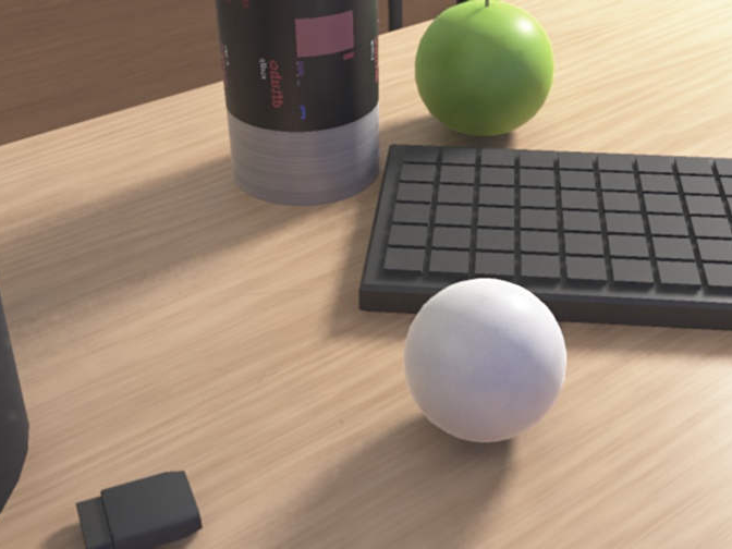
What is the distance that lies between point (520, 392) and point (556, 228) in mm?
137

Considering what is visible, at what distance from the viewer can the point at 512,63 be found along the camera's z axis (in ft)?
1.75

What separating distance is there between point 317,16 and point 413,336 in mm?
173

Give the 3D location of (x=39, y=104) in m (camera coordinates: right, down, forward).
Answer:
(-0.795, -0.416, 2.613)

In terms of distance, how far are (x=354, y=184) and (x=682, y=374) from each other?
0.19 meters

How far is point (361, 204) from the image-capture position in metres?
0.52

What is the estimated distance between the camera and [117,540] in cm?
33.4

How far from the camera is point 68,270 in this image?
47.6 centimetres

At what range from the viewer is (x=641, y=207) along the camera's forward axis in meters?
0.49

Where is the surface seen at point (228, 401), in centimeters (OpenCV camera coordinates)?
(-5.2, 4.8, 40.1)

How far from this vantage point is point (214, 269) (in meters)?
0.47

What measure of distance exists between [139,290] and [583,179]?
0.21 metres

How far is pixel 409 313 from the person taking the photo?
17.46 inches

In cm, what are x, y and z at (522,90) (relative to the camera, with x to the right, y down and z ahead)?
(8.0, -9.4, 54.0)

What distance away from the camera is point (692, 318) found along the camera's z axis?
1.401ft

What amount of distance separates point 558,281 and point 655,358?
0.165 feet

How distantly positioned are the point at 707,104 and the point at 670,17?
0.14 m

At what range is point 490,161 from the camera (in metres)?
0.52
